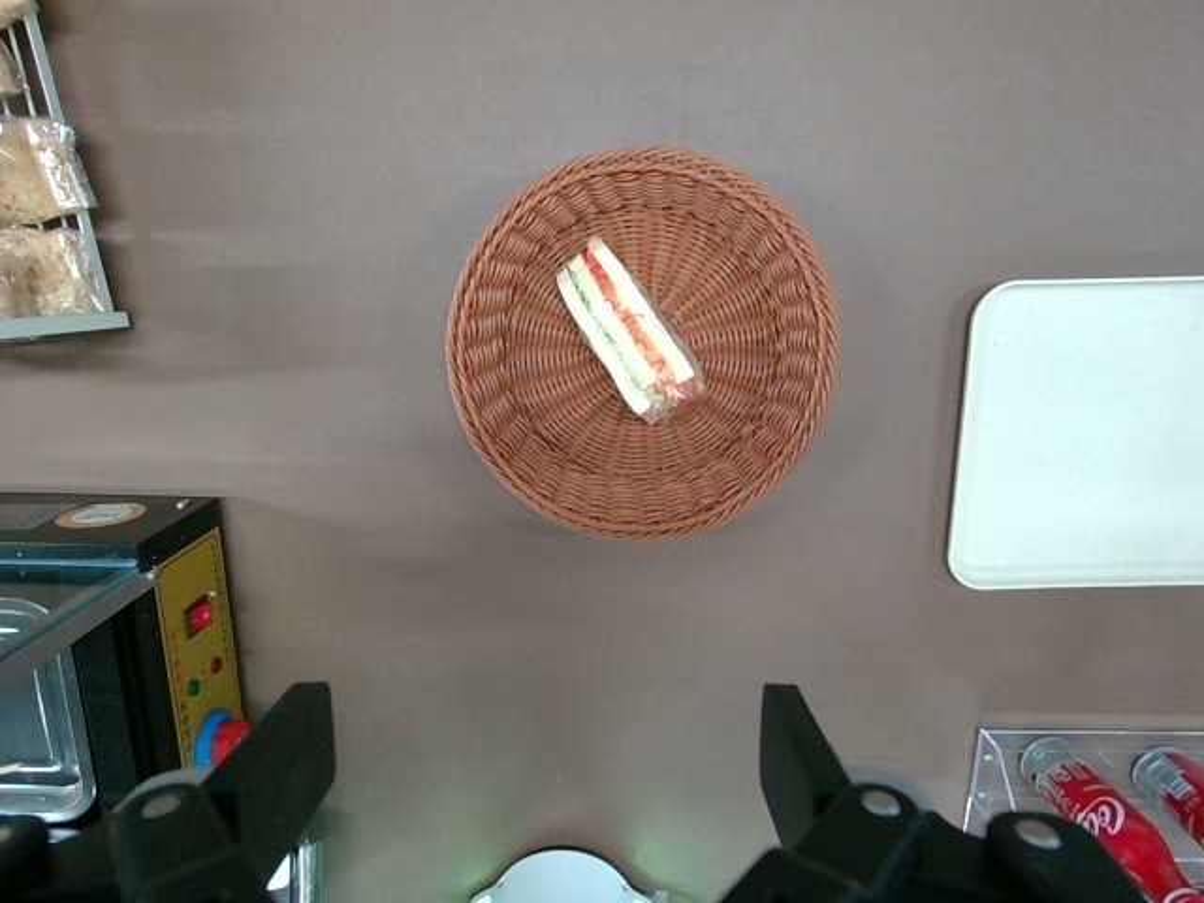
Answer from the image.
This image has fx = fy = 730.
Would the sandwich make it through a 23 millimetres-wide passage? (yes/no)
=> No
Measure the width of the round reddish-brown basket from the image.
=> 291 millimetres
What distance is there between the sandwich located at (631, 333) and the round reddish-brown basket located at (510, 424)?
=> 145 millimetres
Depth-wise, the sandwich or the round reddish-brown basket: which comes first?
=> The sandwich
